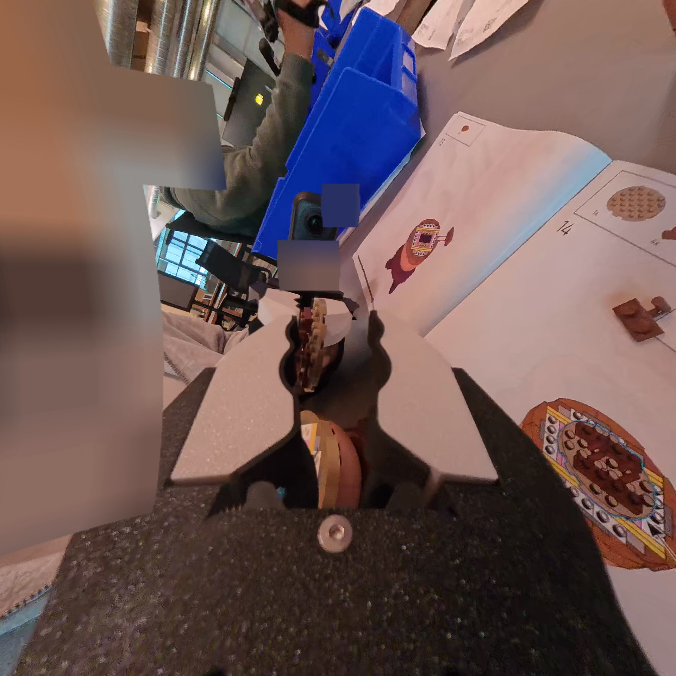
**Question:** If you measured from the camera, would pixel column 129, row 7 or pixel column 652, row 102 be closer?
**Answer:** pixel column 652, row 102

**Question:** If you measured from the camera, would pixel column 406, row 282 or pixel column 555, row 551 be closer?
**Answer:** pixel column 555, row 551

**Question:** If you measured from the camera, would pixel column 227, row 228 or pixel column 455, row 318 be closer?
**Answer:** pixel column 455, row 318

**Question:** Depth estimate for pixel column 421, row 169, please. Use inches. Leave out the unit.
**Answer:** 11.8

